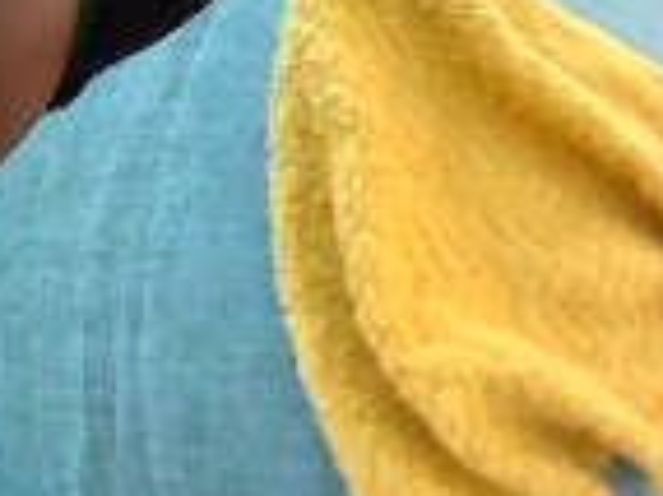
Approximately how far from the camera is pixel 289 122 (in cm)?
11.4

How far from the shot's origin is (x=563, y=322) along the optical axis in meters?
0.108

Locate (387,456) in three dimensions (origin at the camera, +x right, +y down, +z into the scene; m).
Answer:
(0.012, 0.058, 0.096)

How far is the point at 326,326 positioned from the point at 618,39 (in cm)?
23.2

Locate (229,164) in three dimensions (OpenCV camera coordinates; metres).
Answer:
(-0.035, -0.027, 0.125)

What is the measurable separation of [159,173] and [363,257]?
0.079m

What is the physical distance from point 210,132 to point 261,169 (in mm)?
26

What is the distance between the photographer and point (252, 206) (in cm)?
12.1

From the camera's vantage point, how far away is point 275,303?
0.113 meters

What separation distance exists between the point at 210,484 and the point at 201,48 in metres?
0.152

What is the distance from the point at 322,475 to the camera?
10.1 centimetres

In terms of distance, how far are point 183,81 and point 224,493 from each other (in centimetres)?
14.1

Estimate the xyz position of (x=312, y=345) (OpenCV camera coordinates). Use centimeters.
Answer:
(-0.6, 2.7, 10.6)

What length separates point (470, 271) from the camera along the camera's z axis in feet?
0.355

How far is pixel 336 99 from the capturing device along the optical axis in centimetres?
10.5

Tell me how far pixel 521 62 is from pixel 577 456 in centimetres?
13.9

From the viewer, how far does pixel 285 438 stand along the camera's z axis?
10.5 centimetres

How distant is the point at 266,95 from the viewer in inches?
5.11
